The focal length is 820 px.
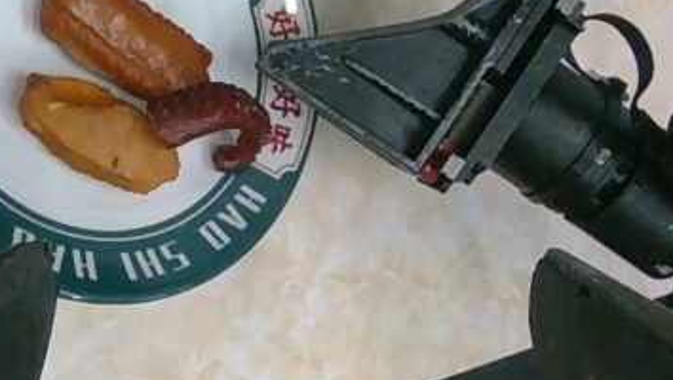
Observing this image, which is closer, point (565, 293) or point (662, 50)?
point (565, 293)

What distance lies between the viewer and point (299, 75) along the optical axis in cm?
34.3

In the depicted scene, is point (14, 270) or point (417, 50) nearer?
point (14, 270)

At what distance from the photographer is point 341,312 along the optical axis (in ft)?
1.350

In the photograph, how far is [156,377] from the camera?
33.3 centimetres

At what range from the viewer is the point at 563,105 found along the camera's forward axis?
1.138 ft

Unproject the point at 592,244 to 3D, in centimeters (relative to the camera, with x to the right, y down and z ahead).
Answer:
(18.1, 3.8, 59.8)

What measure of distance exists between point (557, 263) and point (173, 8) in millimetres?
245

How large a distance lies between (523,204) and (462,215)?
0.067m

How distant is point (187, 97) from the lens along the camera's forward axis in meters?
0.305

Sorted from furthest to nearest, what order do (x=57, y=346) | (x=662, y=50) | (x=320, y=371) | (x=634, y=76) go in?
(x=662, y=50)
(x=634, y=76)
(x=320, y=371)
(x=57, y=346)

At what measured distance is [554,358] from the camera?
5.45 inches

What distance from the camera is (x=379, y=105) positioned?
0.344 m

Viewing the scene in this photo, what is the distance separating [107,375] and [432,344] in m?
0.204

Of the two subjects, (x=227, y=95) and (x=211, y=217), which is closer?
(x=227, y=95)

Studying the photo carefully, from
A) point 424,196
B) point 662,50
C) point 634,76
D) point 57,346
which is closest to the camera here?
point 57,346

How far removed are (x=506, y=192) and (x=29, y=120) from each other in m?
0.323

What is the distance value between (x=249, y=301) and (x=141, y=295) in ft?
0.254

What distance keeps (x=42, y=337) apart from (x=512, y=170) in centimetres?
25.2

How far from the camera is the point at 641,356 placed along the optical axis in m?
0.104

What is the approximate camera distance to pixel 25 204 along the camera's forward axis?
284mm

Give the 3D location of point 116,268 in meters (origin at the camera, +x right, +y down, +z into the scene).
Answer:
(-0.082, 0.029, 0.301)

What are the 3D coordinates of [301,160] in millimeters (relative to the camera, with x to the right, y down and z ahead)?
(-16, -13, 363)
